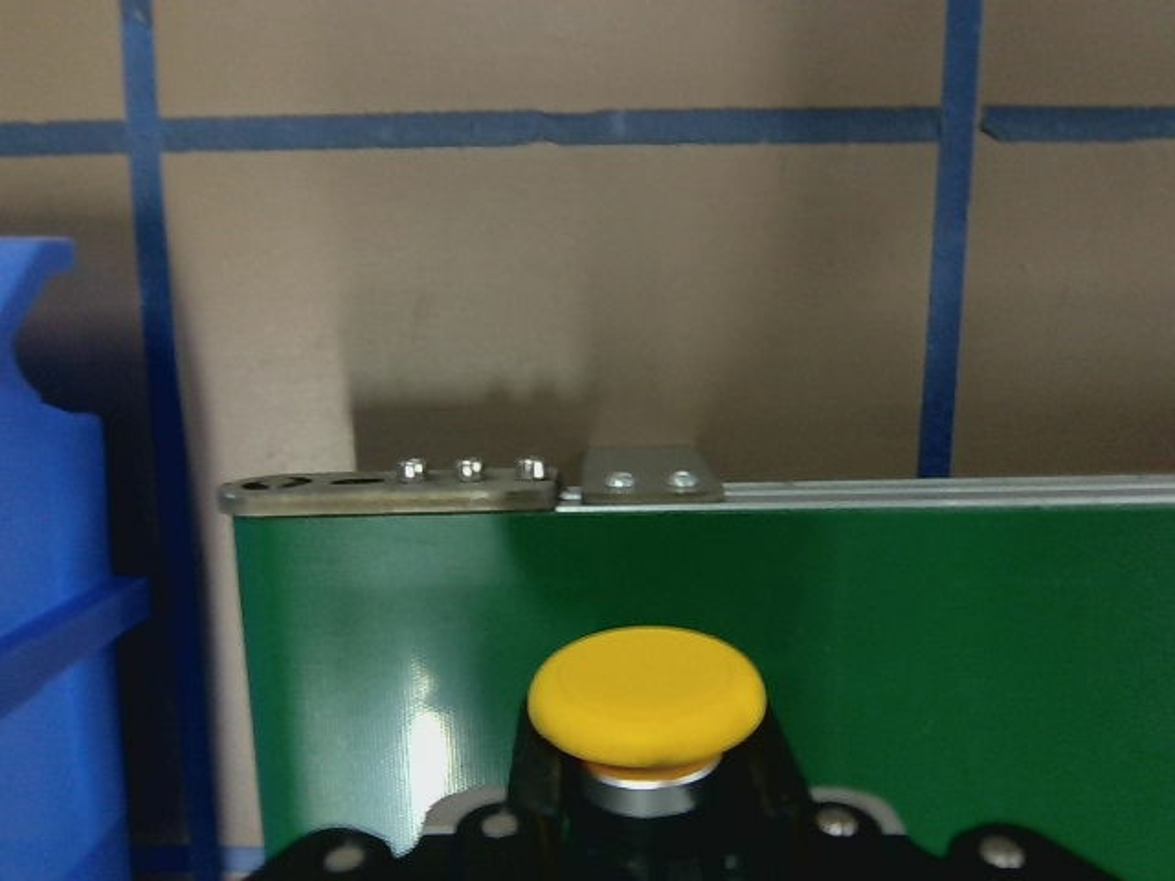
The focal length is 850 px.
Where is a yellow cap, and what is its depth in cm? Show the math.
Pixel: (650, 698)
Opposite edges: (529, 698), (764, 698)
Span in the image = 764 - 529 = 235 px
True span: about 3.8 cm
Depth = focal length * true span / span in the image = 850 * 3.8 / 235 = 13.7 cm
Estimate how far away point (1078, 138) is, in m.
0.247
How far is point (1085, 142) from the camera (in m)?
0.247
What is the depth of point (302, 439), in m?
0.268
